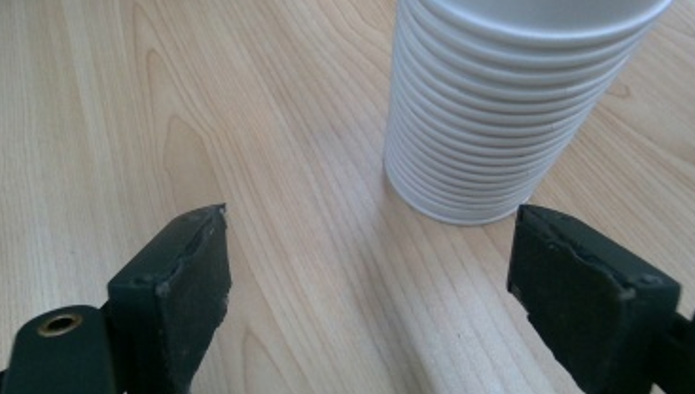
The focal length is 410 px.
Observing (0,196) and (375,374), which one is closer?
(375,374)

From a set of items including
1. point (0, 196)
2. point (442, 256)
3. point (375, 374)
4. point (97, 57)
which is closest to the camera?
point (375, 374)

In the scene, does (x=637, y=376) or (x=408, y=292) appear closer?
(x=637, y=376)

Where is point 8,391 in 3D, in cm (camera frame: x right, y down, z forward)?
(-4.3, 2.4, 5.0)

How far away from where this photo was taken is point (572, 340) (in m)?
0.077

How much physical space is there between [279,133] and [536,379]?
0.524ft

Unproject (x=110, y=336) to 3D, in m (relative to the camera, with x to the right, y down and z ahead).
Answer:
(-0.037, 0.022, 0.063)

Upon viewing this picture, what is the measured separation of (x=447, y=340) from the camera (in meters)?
0.162

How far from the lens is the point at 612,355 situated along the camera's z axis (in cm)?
6.8

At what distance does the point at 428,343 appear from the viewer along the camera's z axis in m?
0.161

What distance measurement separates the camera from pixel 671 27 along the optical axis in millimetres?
244

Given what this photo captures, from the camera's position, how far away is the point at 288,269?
17.8 cm

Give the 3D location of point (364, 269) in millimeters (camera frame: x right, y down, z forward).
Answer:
(7, 31, 177)

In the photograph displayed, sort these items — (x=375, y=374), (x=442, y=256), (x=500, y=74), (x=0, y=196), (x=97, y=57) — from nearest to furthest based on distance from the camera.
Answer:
(x=500, y=74) → (x=375, y=374) → (x=442, y=256) → (x=0, y=196) → (x=97, y=57)

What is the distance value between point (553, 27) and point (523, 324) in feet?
0.374

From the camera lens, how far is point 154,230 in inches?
7.47

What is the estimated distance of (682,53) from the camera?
23.3 cm

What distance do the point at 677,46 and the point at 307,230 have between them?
0.755ft

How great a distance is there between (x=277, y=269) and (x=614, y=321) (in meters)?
0.135

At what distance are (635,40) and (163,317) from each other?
0.424 feet

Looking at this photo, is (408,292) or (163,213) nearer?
(408,292)

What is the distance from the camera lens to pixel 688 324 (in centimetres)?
6.4
